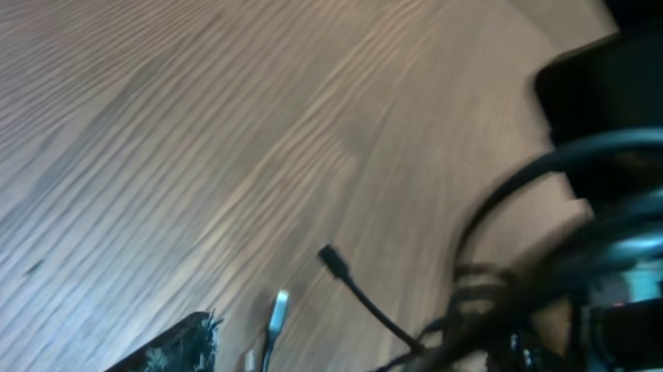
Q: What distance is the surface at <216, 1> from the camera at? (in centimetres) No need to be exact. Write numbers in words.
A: forty-two centimetres
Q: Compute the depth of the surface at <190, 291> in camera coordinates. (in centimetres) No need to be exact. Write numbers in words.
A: twenty-nine centimetres
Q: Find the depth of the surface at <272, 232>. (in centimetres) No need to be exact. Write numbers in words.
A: thirty-four centimetres
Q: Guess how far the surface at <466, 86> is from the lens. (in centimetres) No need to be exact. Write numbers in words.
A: fifty-six centimetres
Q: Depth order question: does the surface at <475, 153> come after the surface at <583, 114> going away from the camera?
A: yep
